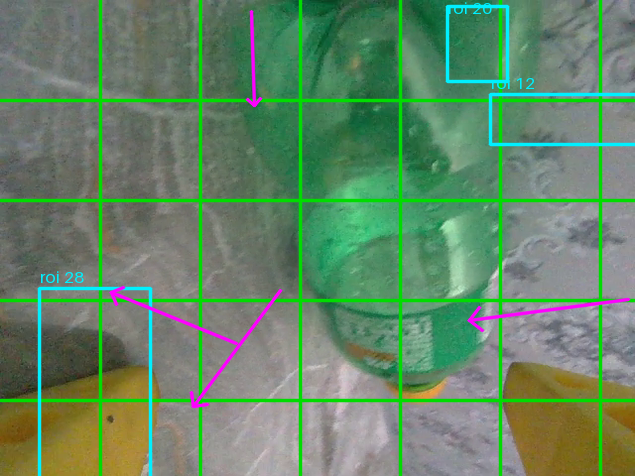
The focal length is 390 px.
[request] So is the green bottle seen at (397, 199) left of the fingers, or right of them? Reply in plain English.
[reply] right
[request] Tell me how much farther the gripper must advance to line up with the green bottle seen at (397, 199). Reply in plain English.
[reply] The green bottle seen at (397, 199): 0.6 cm.
